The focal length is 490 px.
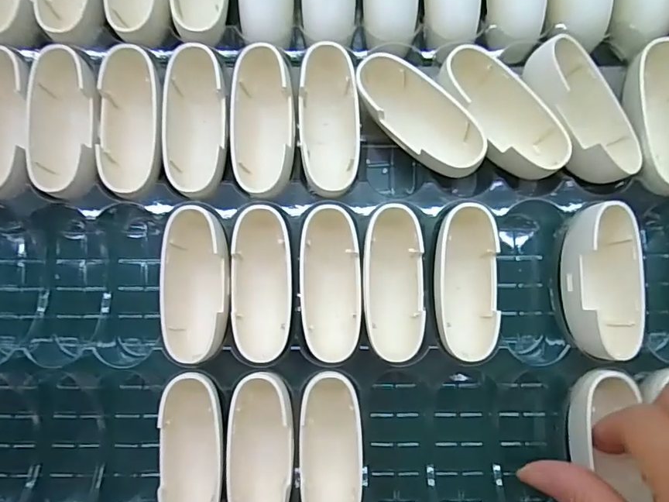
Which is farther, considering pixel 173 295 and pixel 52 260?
pixel 52 260

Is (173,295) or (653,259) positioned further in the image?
(653,259)

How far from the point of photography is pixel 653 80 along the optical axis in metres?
0.245

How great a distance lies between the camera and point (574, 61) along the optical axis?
229mm

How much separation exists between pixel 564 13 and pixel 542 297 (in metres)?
0.140

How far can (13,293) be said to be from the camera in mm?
245

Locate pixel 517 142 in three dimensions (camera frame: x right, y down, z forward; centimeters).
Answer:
(8.8, -5.1, 24.1)

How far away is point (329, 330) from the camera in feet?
0.756

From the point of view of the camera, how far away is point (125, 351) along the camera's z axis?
236mm

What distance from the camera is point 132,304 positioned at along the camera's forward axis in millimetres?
244

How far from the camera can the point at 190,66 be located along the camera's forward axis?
0.800ft

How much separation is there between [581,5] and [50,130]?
26.3cm

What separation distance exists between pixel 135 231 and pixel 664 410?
24.5 cm

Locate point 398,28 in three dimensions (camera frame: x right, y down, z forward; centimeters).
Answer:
(6.4, -22.1, 50.8)

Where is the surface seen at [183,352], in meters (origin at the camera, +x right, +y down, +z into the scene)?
(-0.068, 0.046, 0.219)

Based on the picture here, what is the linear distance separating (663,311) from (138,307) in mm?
262

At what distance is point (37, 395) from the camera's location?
23.4 cm

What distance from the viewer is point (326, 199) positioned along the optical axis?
225mm

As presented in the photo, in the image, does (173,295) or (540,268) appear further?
(540,268)

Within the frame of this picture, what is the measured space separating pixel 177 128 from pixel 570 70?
185mm

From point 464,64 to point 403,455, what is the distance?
0.190 metres
